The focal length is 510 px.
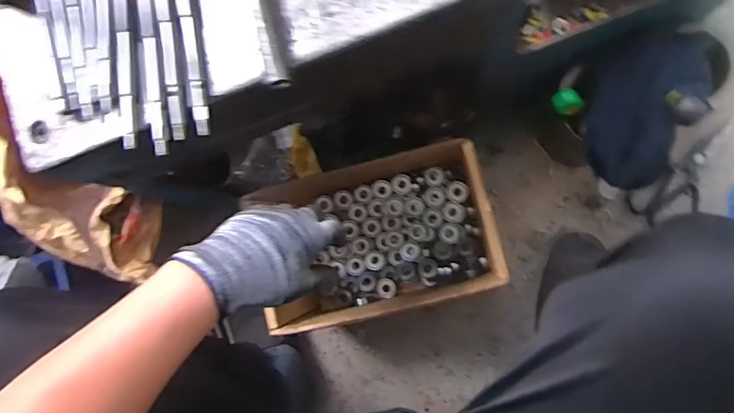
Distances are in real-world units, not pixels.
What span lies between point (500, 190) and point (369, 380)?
370mm

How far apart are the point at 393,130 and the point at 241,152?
9.30 inches

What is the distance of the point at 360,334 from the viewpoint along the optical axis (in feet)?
2.723

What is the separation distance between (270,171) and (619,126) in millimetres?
483

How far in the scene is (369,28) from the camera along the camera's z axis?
41.1cm

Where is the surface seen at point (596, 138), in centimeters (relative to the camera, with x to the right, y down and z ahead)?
(28.2, -8.4, 61.9)

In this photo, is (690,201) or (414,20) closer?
(414,20)

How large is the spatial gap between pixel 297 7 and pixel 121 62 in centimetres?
15.5

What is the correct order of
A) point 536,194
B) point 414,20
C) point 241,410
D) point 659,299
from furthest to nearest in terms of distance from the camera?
point 536,194 > point 241,410 > point 414,20 > point 659,299

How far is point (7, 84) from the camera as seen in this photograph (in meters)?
0.463

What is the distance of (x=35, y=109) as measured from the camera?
45.7 cm

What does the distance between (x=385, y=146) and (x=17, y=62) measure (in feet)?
1.627

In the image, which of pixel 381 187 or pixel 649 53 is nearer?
pixel 649 53

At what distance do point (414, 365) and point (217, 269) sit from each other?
0.501 m

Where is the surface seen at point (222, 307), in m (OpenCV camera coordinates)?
(-0.112, 0.079, 0.403)

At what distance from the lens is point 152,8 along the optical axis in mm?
434

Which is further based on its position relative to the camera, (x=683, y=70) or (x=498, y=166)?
(x=498, y=166)

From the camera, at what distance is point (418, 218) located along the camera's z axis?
78.6 centimetres

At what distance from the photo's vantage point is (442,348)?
0.807 m

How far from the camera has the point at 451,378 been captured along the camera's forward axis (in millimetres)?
799

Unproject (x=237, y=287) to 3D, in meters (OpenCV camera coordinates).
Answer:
(-0.102, 0.065, 0.409)

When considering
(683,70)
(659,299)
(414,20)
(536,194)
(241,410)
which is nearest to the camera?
(659,299)

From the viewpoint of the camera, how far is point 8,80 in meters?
0.463
